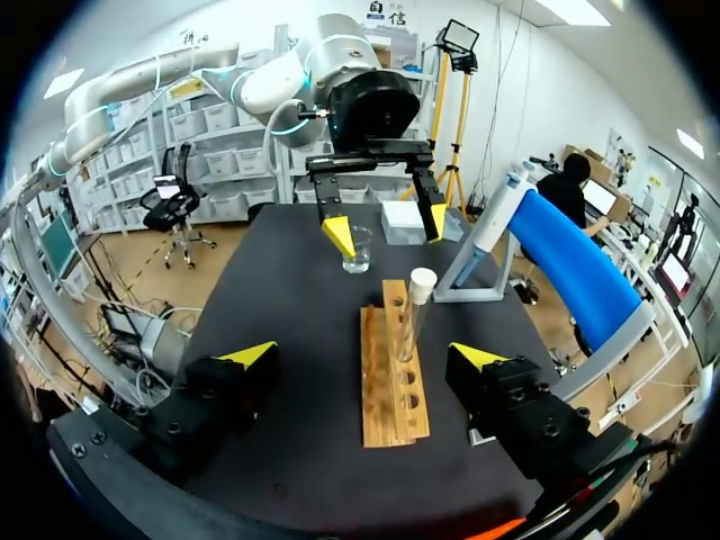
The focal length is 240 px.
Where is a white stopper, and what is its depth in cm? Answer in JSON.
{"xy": [423, 280], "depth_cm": 19.0}
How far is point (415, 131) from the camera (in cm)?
196.5
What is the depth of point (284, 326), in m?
0.394
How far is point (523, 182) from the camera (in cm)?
25.1
